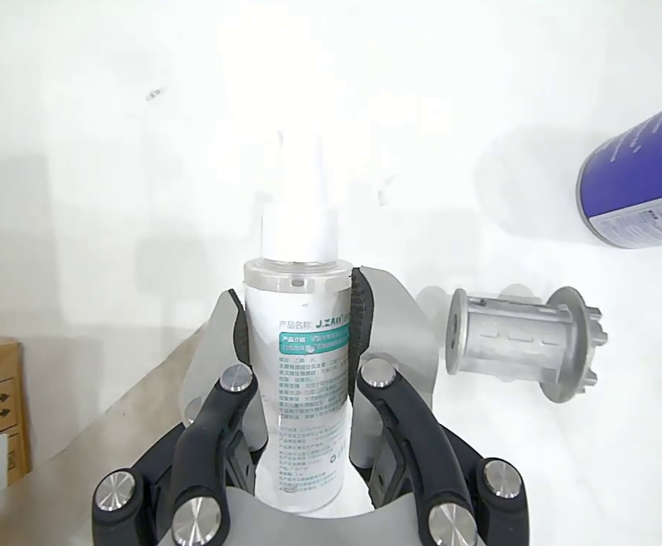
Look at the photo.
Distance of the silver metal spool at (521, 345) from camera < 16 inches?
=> yes
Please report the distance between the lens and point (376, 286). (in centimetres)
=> The camera is 11 centimetres from point (376, 286).
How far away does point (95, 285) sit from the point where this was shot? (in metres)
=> Its depth is about 0.23 metres.
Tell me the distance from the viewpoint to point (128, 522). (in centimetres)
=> Point (128, 522) sits about 6 centimetres away.
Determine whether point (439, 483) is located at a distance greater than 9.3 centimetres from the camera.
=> no
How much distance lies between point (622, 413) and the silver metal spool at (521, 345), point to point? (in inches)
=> Roughly 4 inches.
